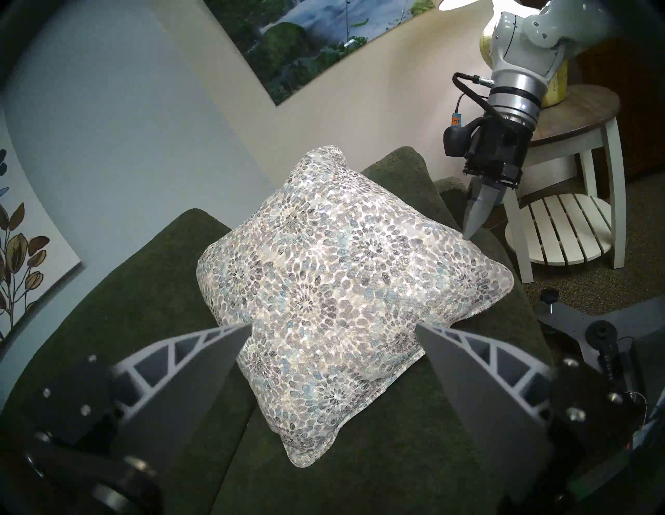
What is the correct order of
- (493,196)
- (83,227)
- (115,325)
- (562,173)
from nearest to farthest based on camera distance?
(493,196), (115,325), (83,227), (562,173)

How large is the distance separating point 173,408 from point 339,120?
155.9cm

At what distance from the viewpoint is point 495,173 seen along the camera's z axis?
0.944 feet

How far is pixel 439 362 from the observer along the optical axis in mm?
94

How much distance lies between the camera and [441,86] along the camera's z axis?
116.4cm

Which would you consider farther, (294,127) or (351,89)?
(294,127)

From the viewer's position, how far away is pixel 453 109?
3.988 ft

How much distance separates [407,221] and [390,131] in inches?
48.05

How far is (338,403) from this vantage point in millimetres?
343

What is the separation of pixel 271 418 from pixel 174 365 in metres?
0.35

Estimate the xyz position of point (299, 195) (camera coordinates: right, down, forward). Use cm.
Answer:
(-5.2, -10.4, 41.0)

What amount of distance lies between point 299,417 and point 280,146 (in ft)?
5.08

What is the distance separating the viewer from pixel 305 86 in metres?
1.30

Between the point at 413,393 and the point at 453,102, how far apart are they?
1410 millimetres

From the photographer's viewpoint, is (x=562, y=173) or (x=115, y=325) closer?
(x=115, y=325)

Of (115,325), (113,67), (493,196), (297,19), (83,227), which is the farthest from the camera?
(297,19)

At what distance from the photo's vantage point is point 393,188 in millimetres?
533

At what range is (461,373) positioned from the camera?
0.261ft

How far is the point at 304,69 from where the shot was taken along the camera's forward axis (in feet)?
4.10

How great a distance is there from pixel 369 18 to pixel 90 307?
1570 mm

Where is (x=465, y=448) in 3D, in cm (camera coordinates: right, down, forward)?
(16.2, 23.1, 26.6)

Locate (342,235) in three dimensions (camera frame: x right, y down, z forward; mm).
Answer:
(16, -33, 360)

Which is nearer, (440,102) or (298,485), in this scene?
(298,485)
